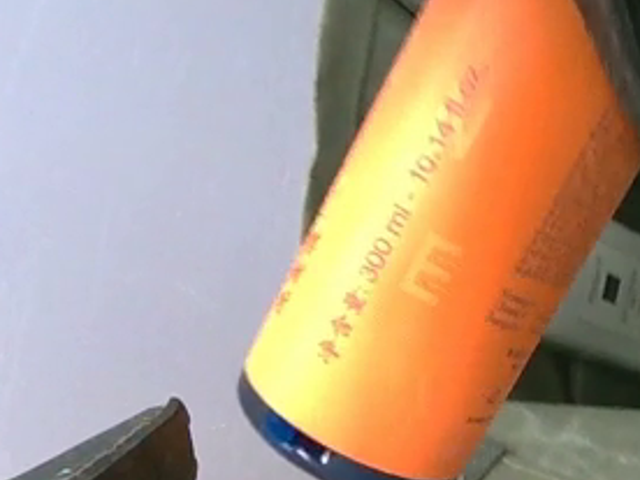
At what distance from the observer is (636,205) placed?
0.583 m

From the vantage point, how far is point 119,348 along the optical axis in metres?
0.629

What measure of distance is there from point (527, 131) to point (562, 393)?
415 millimetres

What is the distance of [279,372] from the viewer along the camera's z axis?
0.619 feet

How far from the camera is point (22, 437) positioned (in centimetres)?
58.5

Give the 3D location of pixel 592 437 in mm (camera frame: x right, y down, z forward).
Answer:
(103, 75, 331)

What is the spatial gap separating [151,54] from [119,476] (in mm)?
577

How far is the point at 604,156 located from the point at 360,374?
2.51 inches

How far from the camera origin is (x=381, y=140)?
0.601 ft

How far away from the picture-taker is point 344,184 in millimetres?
190

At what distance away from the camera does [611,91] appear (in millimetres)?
168

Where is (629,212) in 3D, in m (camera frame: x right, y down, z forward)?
(0.205, -0.020, 0.587)

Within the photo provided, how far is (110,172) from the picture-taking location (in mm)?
643

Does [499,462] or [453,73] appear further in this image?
[499,462]

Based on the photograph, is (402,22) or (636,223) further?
(636,223)

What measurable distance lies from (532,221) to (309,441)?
62mm

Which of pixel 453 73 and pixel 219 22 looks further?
pixel 219 22

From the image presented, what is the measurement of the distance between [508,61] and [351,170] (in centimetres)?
4.0

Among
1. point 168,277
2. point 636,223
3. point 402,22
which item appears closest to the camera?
point 402,22

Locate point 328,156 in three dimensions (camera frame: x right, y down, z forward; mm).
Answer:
(4, -33, 378)

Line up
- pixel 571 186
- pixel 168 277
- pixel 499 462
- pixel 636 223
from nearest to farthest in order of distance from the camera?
pixel 571 186
pixel 499 462
pixel 636 223
pixel 168 277

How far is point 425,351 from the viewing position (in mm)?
176
